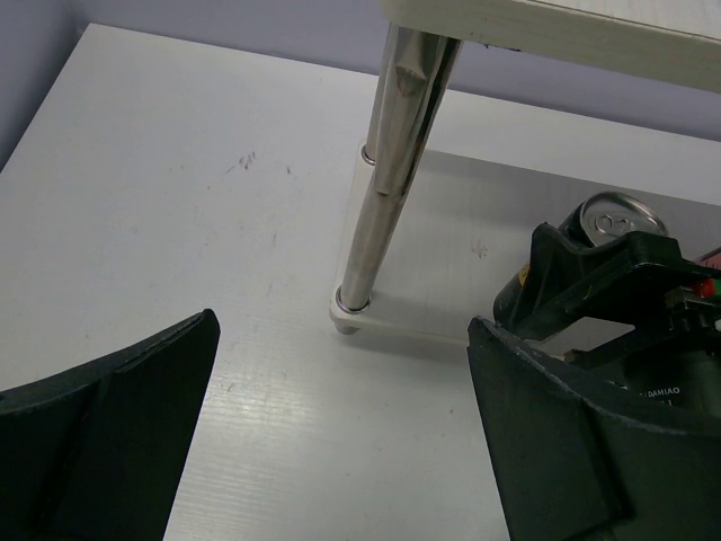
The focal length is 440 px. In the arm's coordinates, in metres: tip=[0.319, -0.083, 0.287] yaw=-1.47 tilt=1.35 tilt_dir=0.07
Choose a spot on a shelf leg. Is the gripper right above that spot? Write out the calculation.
Shelf leg: pixel (383, 169)
Where the gripper would land: (309, 428)
Offset right in the image: about 0.020 m
Offset up in the image: about 0.084 m
Image right, in the arm's axes = (cos(yaw), sin(yaw)) = (cos(-1.47), sin(-1.47)) = (0.101, -0.995)
Image up, in the arm's axes = (-sin(yaw), cos(yaw)) = (0.995, 0.101)
Move = offset right * image right + offset up * image up = 0.020 * (0.101, -0.995) + 0.084 * (0.995, 0.101) = (0.086, -0.011) m
New position = tip + move = (0.319, -0.083) + (0.086, -0.011) = (0.405, -0.094) m
Distance to move = sqrt(0.086^2 + (-0.011)^2) = 0.087 m
Lined up (within 0.02 m)? 0.087 >= 0.02, so no
